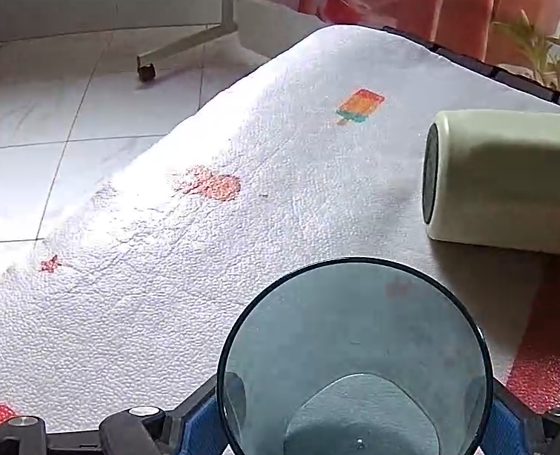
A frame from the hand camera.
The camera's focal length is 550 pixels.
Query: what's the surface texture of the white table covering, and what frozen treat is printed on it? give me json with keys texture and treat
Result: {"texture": "pebbled", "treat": "popsicle"}
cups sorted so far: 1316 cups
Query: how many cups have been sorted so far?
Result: 1316 cups have been sorted so far.
Query: Depth to the pale green cup located at 558,190, please.
Result: I'd say 236 mm.
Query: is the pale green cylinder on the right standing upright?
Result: no, it's lying on its side
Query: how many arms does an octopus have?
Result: an octopus has eight arms.
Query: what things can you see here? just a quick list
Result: a see-through round cup, a pale cylinder, a printed white covering, floor tiles, a caster wheel, red fabric, a plant
